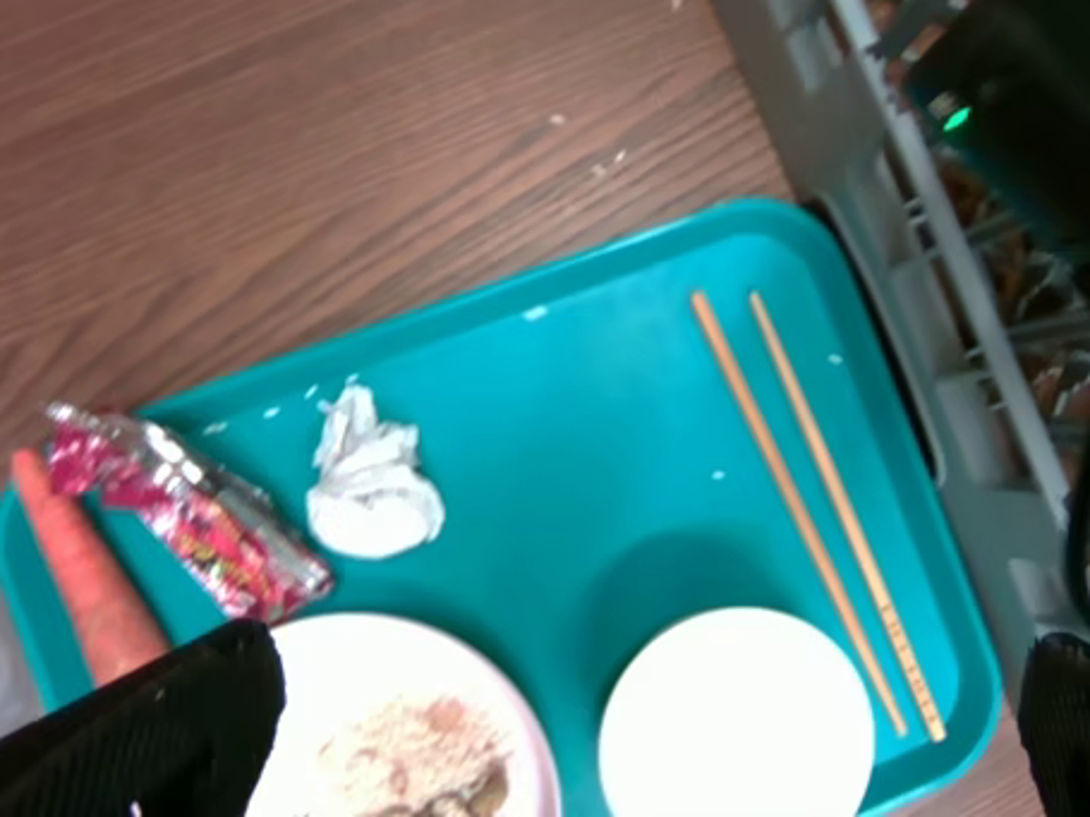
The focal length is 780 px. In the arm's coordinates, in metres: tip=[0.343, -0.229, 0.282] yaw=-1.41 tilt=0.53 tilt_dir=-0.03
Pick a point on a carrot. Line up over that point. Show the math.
Carrot: pixel (120, 638)
Going straight down, the gripper lands at: (584, 495)
Gap right in the picture ≈ -0.198 m
Gap up in the picture ≈ -0.059 m
Picture right, in the arm's axes = (cos(yaw), sin(yaw)) = (cos(-1.41), sin(-1.41)) = (0.160, -0.987)
Picture up, in the arm's axes = (-sin(yaw), cos(yaw)) = (0.987, 0.160)
Move = gap right × picture right + gap up × picture up = -0.198 × (0.160, -0.987) + (-0.059) × (0.987, 0.160) = (-0.090, 0.186) m
New position = tip + move = (0.343, -0.229) + (-0.090, 0.186) = (0.253, -0.043) m
Length of the move = √((-0.090)² + 0.186²) = 0.207 m
Lined up already (within 0.02 m)? 0.207 ≥ 0.02, so no
